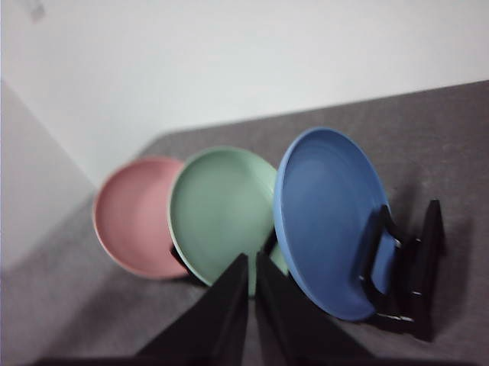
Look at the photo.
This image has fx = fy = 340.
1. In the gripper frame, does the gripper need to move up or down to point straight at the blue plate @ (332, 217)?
Down
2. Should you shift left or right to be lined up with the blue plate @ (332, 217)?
Right!
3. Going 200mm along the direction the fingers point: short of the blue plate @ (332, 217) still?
Yes
